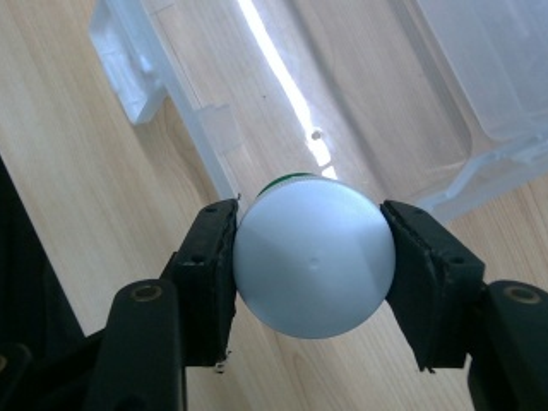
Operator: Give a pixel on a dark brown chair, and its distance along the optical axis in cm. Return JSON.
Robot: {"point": null, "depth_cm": null}
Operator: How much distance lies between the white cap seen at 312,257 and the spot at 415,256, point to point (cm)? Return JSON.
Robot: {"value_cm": 2.2}
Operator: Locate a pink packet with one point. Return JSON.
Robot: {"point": null}
